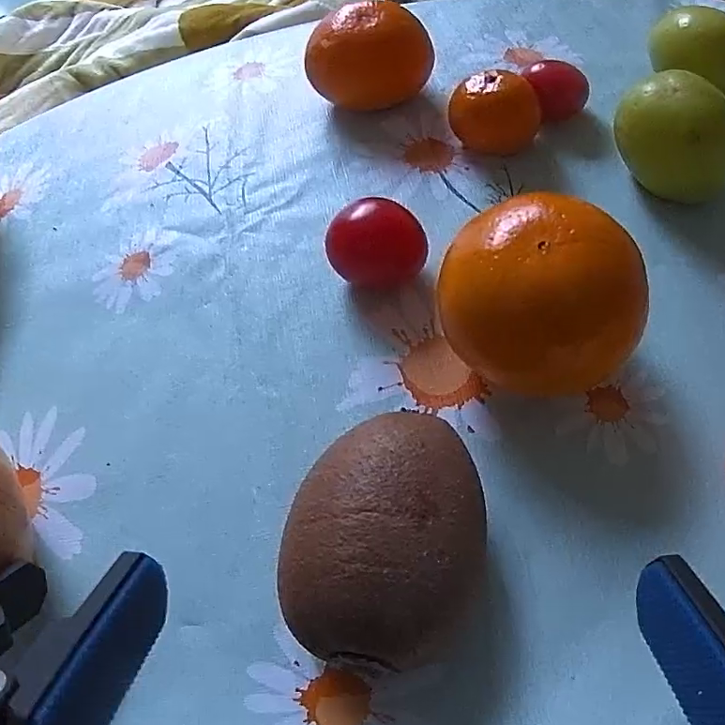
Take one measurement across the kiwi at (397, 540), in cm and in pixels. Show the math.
Physical span: about 4.7 cm
Edge pixels: (285, 522), (486, 555)
Apparent span = sqrt((486 - 285)^2 + (555 - 522)^2) = 204 px
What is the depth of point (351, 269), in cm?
18.0
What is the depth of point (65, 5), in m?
0.66
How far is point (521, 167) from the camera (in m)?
0.22
